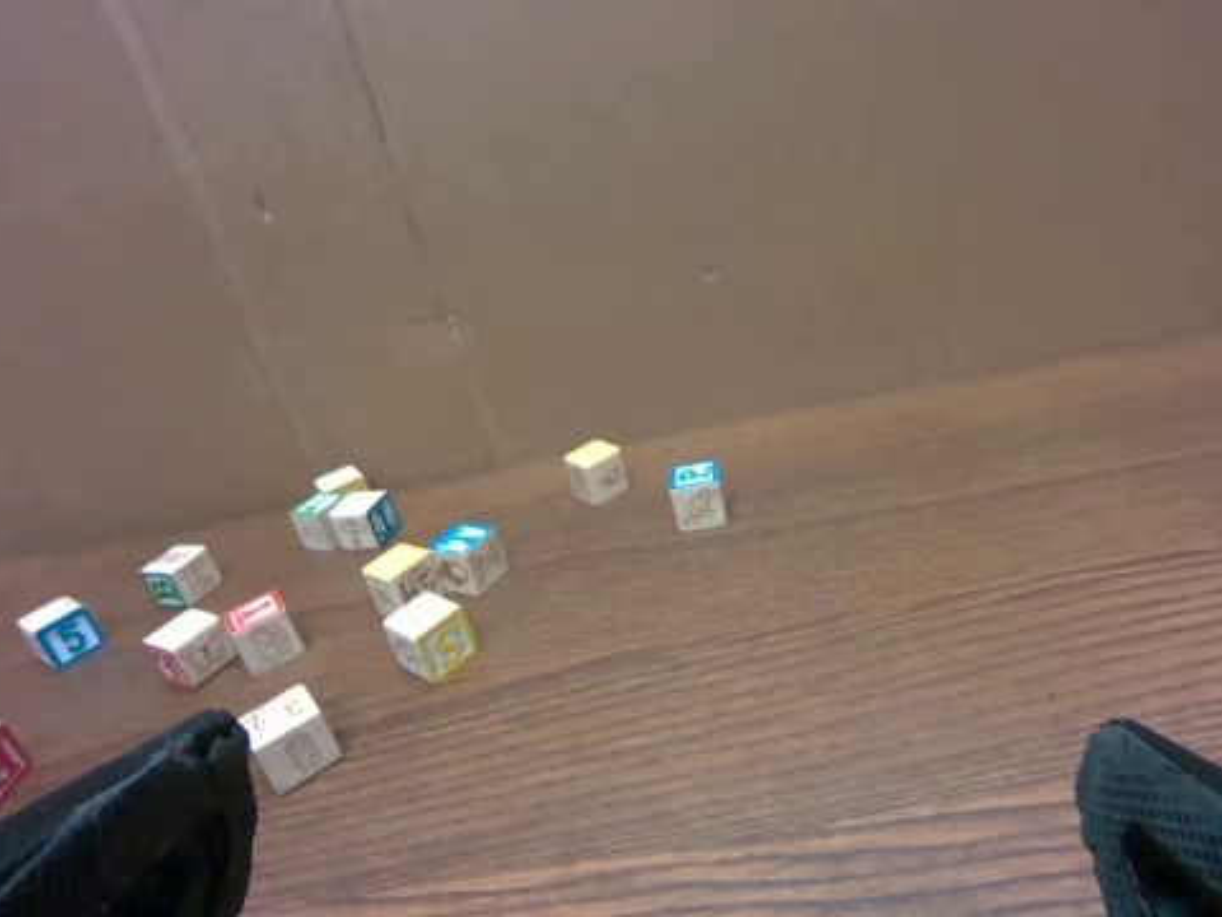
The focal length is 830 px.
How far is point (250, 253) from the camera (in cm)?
57.7
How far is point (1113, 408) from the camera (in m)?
0.517
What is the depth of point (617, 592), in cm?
45.2
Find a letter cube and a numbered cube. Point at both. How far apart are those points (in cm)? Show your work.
Letter cube: pixel (696, 480), depth: about 48.5 cm
Numbered cube: pixel (62, 632), depth: about 50.8 cm
Gap in the image plane: about 40.5 cm
Depth gap = 50.8 - 48.5 = 2.3 cm
Straight-line distance = sqrt(gap in the image plane^2 + depth gap^2) = sqrt(40.5^2 + 2.3^2) = 40.6 cm
